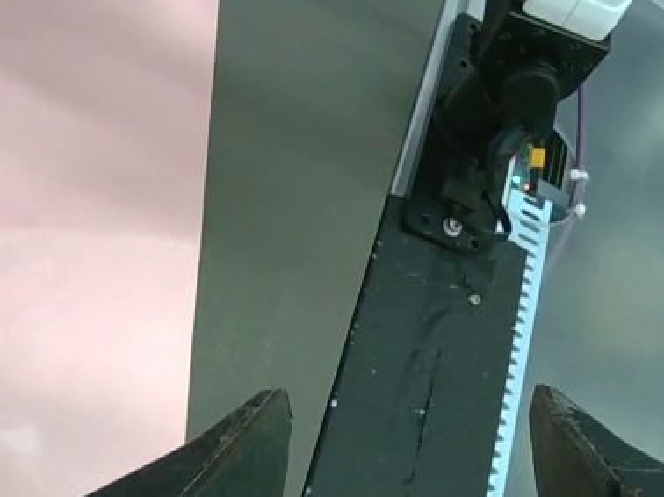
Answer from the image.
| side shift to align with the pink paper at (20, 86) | left 21.5 cm |
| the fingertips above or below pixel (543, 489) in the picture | above |
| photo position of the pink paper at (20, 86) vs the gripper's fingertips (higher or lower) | higher |
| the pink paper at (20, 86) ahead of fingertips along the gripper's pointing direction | 25.6 cm |
